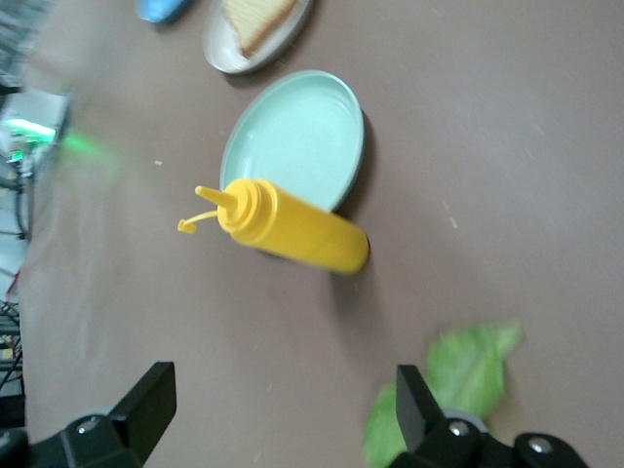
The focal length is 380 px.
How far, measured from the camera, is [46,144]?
3.100ft

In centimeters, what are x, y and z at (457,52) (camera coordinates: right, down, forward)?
(13.3, -17.1, 34.8)

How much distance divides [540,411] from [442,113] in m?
0.25

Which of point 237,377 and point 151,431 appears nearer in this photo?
point 151,431

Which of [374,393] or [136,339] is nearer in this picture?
[374,393]

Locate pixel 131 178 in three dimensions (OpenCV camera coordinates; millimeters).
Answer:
(-325, -101, 666)

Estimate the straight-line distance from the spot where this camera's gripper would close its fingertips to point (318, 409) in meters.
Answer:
0.21

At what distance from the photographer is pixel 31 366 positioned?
726 millimetres

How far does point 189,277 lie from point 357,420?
29.2cm

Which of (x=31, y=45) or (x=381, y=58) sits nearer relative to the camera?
(x=381, y=58)

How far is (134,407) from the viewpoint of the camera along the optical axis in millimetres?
116

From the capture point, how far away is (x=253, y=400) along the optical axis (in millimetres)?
392

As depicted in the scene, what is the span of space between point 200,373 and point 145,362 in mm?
117

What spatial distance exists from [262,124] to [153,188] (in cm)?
24.8

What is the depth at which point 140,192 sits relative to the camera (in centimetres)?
63.3

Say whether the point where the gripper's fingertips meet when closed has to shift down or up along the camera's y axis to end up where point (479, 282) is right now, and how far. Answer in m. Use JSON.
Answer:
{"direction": "up", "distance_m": 0.024}

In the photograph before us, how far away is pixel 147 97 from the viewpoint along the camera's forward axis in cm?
70.6

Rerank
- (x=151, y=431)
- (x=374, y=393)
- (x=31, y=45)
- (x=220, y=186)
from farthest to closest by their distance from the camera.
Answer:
1. (x=31, y=45)
2. (x=220, y=186)
3. (x=374, y=393)
4. (x=151, y=431)

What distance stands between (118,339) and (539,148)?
23.36 inches

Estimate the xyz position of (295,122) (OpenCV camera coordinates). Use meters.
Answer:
(-0.022, -0.134, 0.447)

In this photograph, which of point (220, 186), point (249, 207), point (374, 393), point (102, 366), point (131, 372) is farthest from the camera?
point (102, 366)

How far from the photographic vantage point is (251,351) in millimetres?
409

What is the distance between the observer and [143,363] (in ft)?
1.70

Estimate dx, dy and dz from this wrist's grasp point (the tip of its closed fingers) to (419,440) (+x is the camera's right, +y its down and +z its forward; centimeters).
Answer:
(4.3, 0.3, -4.9)

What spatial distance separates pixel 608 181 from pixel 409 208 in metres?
0.14

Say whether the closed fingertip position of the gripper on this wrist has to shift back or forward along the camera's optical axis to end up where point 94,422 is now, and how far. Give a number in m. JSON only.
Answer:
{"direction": "back", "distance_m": 0.057}

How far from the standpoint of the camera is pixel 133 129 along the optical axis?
709 millimetres
